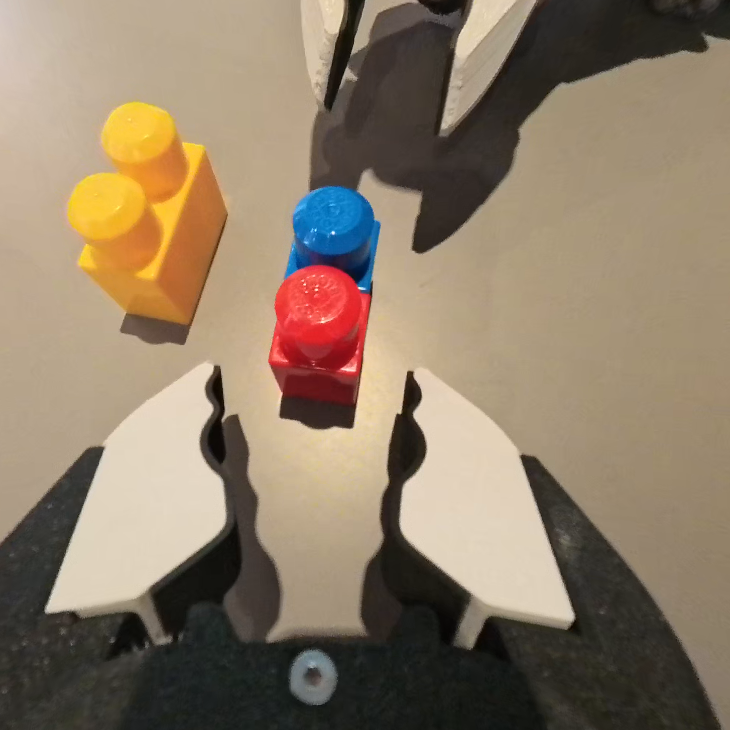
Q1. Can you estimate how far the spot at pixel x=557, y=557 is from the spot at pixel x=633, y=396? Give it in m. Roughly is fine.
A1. 0.14 m.

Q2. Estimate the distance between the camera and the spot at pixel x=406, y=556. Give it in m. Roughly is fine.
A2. 0.07 m.

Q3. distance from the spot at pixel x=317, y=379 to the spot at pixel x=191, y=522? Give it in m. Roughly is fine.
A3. 0.08 m.

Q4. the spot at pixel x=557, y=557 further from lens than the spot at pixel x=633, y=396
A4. No.

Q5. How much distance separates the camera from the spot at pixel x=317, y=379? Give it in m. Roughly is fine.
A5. 0.14 m.

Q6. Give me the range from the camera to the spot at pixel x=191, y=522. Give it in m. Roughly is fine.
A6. 0.07 m.

